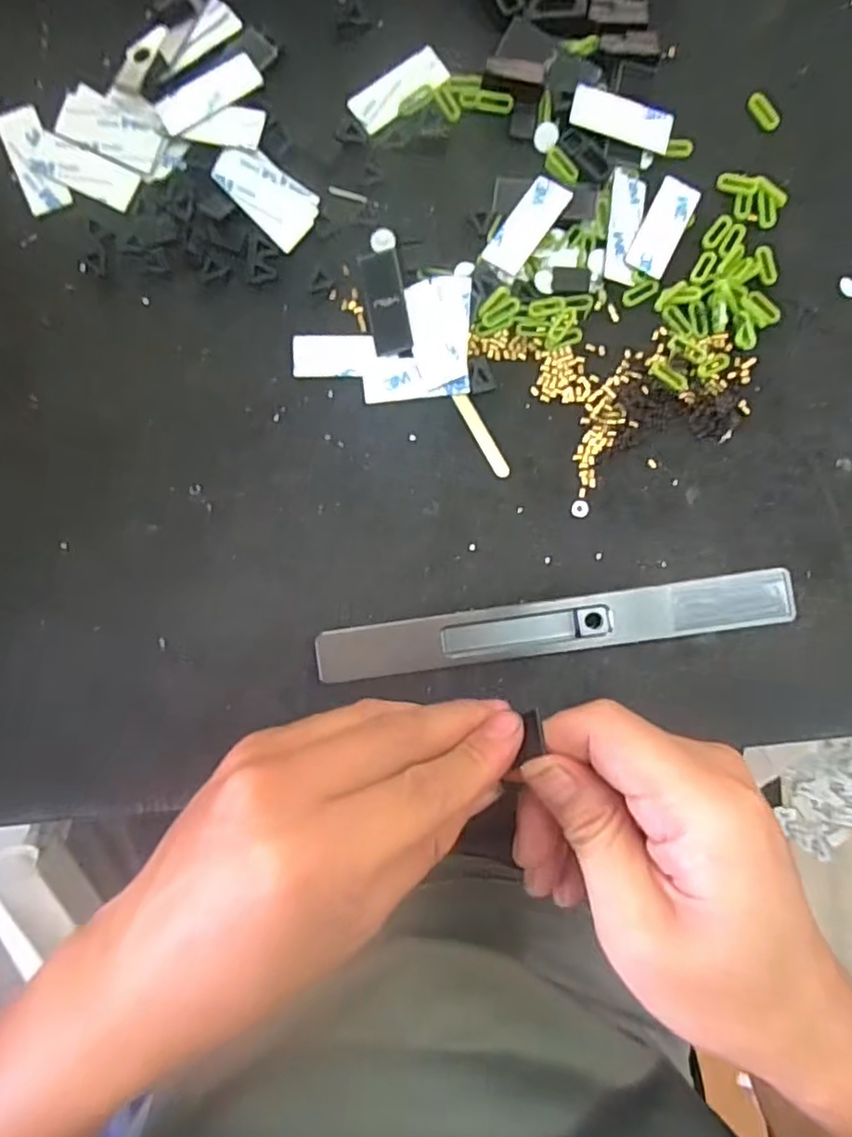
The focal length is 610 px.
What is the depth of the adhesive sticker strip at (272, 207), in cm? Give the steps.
Endpoints: (224, 150), (307, 234)
True span ≈ 5.7 cm
Span in the image = sqrt((307 - 224)^2 + (234 - 150)^2) = 118 px
Distance from the camera = focal length * true span / span in the image = 610 * 5.7 / 118 = 29.5 cm
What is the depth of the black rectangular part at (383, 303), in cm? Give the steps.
Endpoints: (375, 252), (393, 356)
True span ≈ 5.1 cm
Span in the image = sqrt((393 - 375)^2 + (356 - 252)^2) = 106 px
Distance from the camera = focal length * true span / span in the image = 610 * 5.1 / 106 = 29.3 cm
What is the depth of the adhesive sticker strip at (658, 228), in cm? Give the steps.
Endpoints: (685, 184), (640, 274)
True span ≈ 5.0 cm
Span in the image = sqrt((685 - 640)^2 + (274 - 184)^2) = 101 px
Distance from the camera = focal length * true span / span in the image = 610 * 5.0 / 101 = 30.2 cm
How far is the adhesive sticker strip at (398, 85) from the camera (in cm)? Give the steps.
Endpoints: (357, 120), (441, 61)
True span ≈ 5.1 cm
Span in the image = sqrt((441 - 357)^2 + (120 - 61)^2) = 103 px
Distance from the camera = focal length * true span / span in the image = 610 * 5.1 / 103 = 30.2 cm
